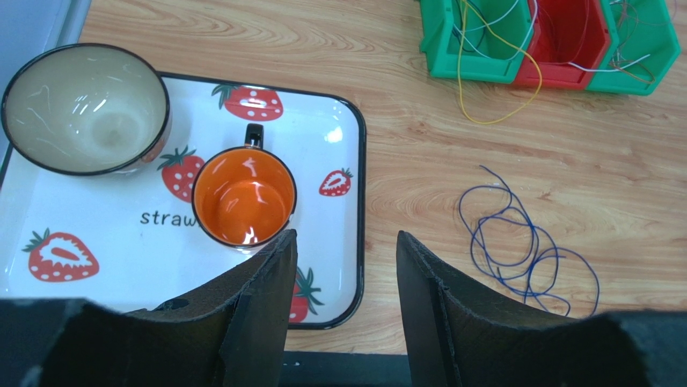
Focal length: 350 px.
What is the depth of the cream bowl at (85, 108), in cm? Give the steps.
Physical size ≈ 12.1 cm
Edges: (85, 43), (85, 174)
Size in pixels = 174 − 43 = 131 px
Depth = focal length × physical size / size in pixels = 350 × 12.1 / 131 = 32.3 cm
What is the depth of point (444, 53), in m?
0.43
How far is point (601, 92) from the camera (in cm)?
50.8
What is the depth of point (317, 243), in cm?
38.5
